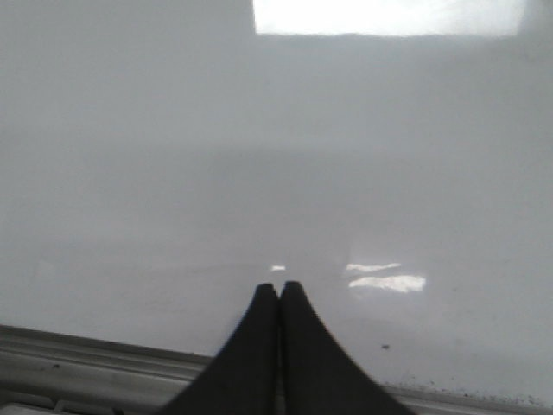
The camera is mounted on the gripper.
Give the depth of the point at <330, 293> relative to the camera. 15.2 centimetres
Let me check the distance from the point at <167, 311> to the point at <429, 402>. 9.7 centimetres
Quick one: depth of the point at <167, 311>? 15.6 centimetres
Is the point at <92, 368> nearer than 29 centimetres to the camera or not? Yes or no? yes
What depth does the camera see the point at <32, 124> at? 16.4 centimetres
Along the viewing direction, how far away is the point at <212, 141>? 15.9 centimetres
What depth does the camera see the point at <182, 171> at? 16.0 centimetres
